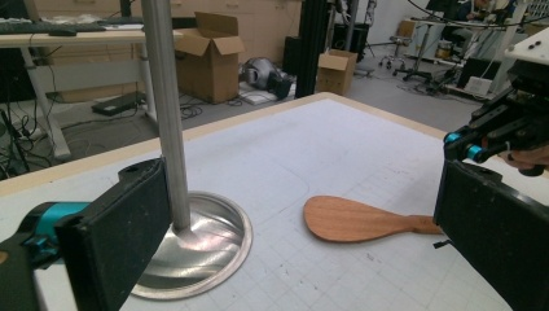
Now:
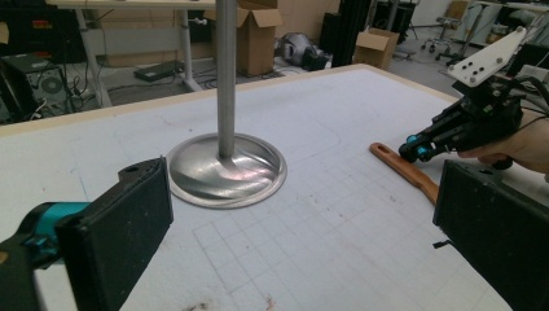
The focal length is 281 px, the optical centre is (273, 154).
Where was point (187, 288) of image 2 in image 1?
out of view
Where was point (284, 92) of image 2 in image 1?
[247, 133]
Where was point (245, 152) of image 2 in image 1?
[206, 213]
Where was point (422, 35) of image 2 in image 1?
[379, 53]
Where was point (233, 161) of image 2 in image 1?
[192, 229]
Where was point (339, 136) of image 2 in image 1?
[308, 182]
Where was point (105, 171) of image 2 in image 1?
hidden
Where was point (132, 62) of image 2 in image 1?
[90, 96]
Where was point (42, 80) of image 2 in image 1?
out of view
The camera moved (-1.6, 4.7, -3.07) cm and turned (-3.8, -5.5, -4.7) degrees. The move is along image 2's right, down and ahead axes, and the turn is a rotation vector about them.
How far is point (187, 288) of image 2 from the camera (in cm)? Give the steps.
Same point in image 1: out of view, so can't triangulate
Estimated depth ≈ 21.4 cm
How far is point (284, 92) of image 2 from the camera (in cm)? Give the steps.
Same point in image 1: (247, 133)
Lens distortion: small
With the camera's turn undone = (247, 133) rotated by (3.8, 5.5, 4.7) degrees = (277, 113)
Shift in y = 113 − 92 = 21 px
Pixels from centre = 113 − 154 = -41 px
Depth = (focal length × move down − pixels from centre × move ahead) / shift = (281 × 4.7 − (-41) × (-3.07)) / 21 = (1320.7 − 125.87) / 21 = 1194.83 / 21 = 56.9 cm
